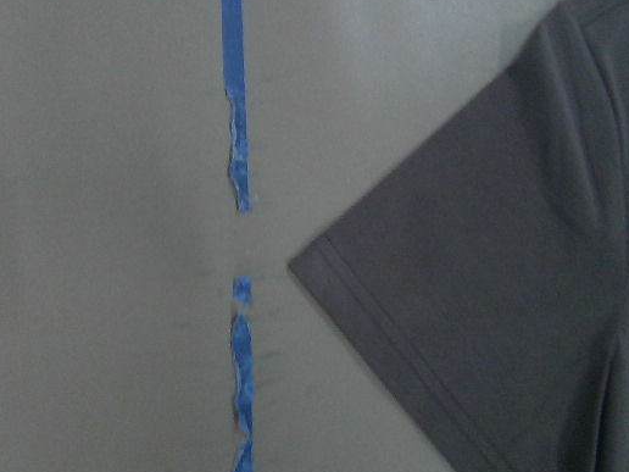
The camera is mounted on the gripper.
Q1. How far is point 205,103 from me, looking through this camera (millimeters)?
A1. Around 272mm

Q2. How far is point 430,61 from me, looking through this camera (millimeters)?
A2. Around 295mm

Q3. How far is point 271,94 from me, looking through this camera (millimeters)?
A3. Around 279mm

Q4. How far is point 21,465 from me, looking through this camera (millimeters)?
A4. Around 249mm

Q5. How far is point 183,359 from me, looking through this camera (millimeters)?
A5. Around 264mm

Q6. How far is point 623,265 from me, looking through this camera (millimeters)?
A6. Around 309mm

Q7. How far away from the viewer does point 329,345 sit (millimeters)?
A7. Around 278mm

